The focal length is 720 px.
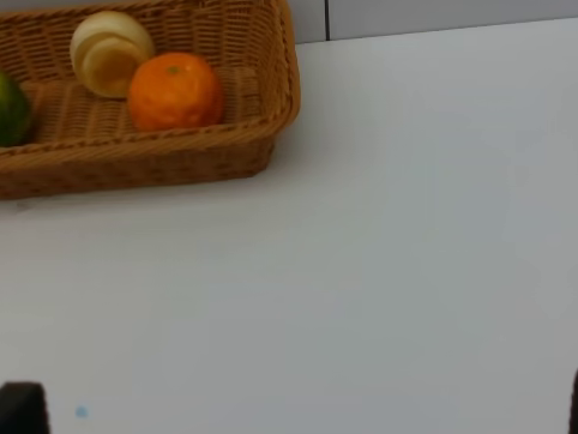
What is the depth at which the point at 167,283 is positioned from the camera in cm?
48.7

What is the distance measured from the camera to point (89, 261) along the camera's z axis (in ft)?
1.66

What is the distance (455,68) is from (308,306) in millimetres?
280

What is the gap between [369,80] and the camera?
62.6 centimetres

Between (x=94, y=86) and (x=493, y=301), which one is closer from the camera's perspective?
(x=493, y=301)

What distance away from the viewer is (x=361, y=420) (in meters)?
0.41

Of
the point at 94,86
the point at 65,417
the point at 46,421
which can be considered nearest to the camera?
the point at 46,421

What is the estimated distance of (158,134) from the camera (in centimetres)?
49.0

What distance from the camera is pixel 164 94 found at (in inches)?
20.62

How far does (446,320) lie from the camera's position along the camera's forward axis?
449mm

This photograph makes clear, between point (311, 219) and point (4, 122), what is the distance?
233mm

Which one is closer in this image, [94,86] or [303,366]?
[303,366]

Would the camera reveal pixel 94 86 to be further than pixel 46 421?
Yes

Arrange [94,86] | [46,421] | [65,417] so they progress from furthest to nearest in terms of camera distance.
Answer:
[94,86] → [65,417] → [46,421]

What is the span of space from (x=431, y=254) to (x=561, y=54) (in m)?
0.26

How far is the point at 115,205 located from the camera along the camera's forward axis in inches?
21.40

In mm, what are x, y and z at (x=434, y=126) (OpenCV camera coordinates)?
(116, -72, 578)

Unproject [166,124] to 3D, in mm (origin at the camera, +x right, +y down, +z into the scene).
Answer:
(-89, -67, 526)

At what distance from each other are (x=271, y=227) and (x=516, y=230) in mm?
168

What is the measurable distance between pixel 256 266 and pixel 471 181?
17.2 centimetres

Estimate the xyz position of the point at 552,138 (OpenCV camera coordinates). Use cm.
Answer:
(20.1, -6.0, 55.8)

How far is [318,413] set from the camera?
0.41 metres

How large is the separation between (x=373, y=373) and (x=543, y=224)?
16.7cm
